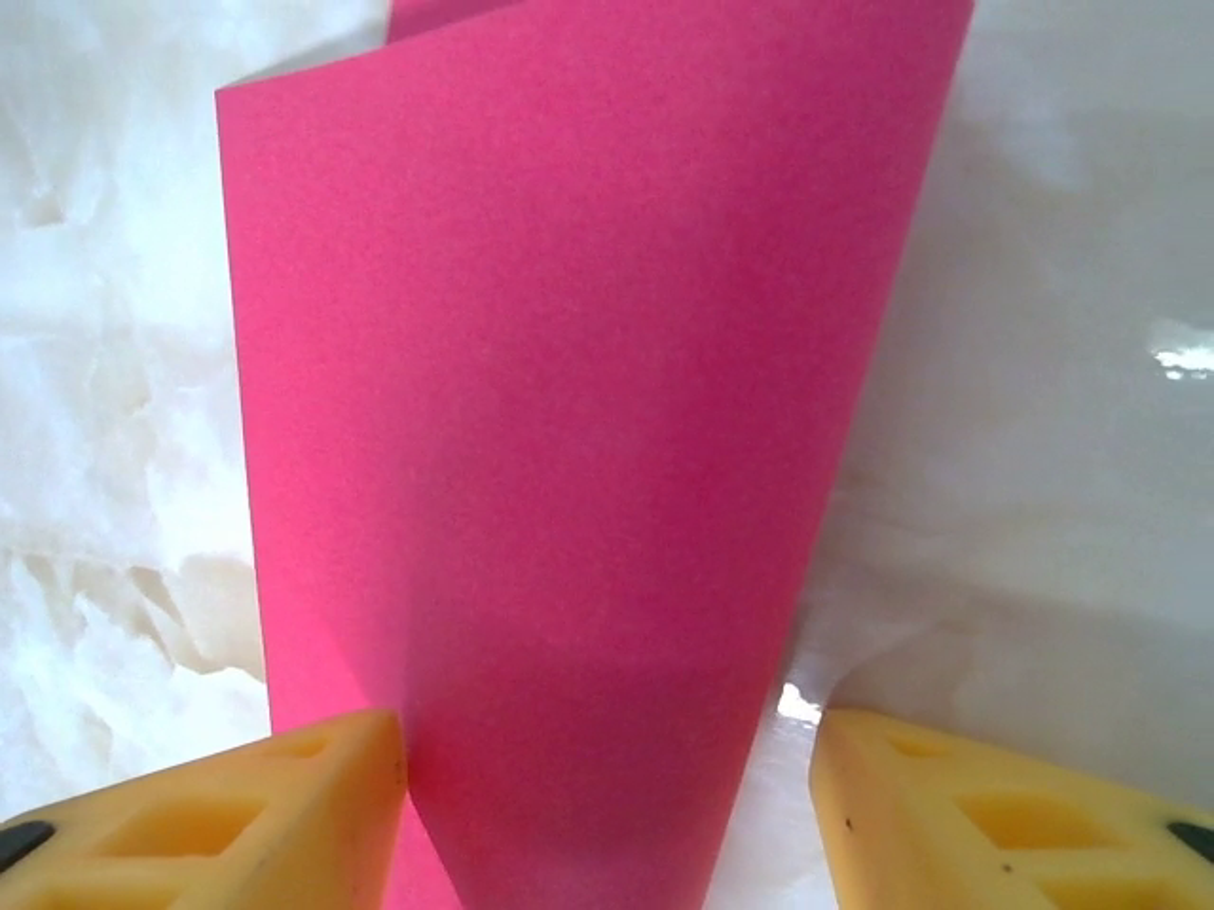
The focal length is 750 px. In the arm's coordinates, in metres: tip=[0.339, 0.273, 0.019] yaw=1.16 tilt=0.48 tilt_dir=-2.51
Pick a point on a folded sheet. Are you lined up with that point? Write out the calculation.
Folded sheet: pixel (571, 419)
Where the gripper would land: (614, 742)
Error right in the picture ~ -0.005 m
Error up in the picture ~ 0.040 m
Picture right, in the arm's axes = (cos(yaw), sin(yaw)) = (cos(1.16), sin(1.16)) = (0.399, 0.917)
Picture up, in the arm's axes = (-sin(yaw), cos(yaw)) = (-0.917, 0.399)
Move = error right * picture right + error up * picture up = -0.005 * (0.399, 0.917) + 0.040 * (-0.917, 0.399) = (-0.039, 0.011) m
Goal = tip + move = (0.339, 0.273) + (-0.039, 0.011) = (0.300, 0.284) m
Length of the move = sqrt((-0.039)**2 + 0.011**2) = 0.041 m
Lined up (within 0.02 m)? 0.041 >= 0.02, so no
